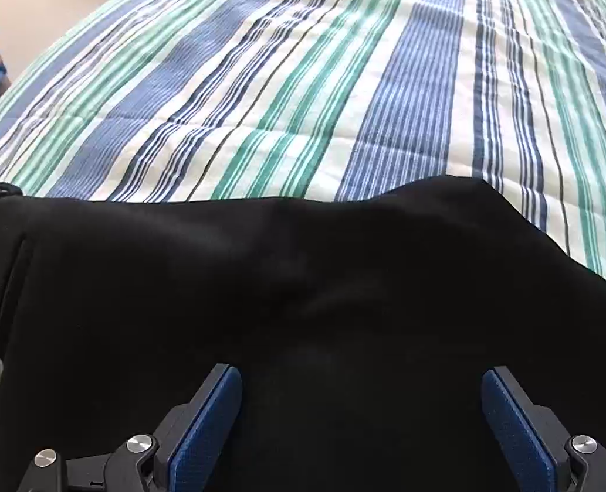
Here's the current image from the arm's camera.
Looking at this photo, what's the depth of pixel (582, 95)?
9.2 inches.
Find a bed and give the pixel.
(423, 91)
